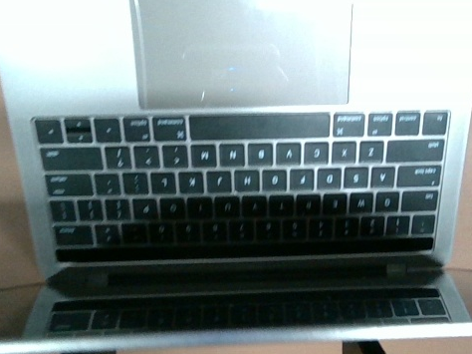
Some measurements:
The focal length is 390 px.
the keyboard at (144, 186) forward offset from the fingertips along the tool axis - 10cm
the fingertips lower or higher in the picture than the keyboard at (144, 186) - lower
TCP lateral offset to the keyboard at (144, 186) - 6cm to the left
